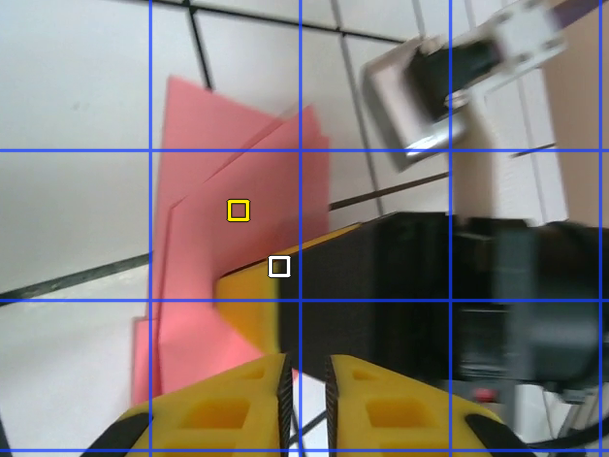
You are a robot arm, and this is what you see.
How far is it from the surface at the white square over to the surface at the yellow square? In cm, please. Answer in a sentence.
Measured in 3D, the distance from the surface at the white square to the surface at the yellow square is 5.0 centimeters.
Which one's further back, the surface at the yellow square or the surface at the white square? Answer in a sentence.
Given the surface at the yellow square and the surface at the white square, the farther one from the lens is the surface at the yellow square.
